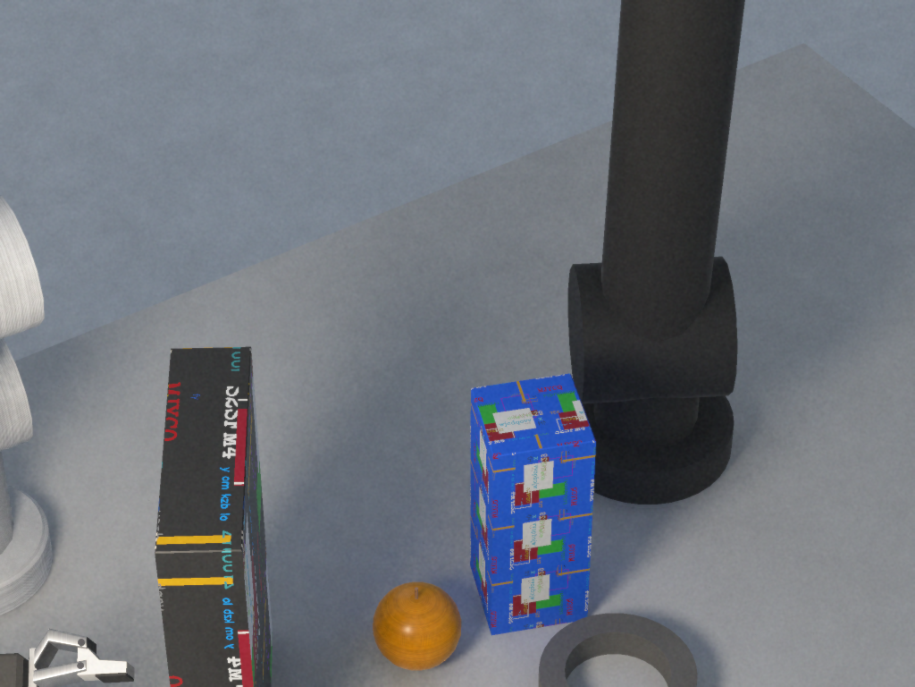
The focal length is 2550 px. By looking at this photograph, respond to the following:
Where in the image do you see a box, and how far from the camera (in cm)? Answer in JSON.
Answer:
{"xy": [531, 503], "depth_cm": 179.5}

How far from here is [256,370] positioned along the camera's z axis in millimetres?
2095

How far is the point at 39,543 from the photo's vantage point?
74.87 inches

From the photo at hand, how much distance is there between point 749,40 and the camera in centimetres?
400.5

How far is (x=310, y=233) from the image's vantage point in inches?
143.75

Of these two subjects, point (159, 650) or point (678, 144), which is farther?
point (159, 650)

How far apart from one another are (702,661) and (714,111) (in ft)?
1.342

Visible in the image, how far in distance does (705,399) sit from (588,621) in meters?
0.246

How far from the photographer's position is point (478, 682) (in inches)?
72.68

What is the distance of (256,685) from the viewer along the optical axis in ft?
5.445

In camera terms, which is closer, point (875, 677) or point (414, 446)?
point (875, 677)

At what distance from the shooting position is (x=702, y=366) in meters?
1.905

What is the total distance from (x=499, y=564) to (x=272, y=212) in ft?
6.280

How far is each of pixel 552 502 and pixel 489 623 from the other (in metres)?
0.132

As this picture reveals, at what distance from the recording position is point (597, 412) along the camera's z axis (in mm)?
1986

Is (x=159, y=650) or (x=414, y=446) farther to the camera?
(x=414, y=446)

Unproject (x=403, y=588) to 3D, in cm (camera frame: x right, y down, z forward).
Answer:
(-3.9, 17.6, 183.9)

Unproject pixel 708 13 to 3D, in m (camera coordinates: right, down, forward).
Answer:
(0.163, -0.214, 1.659)
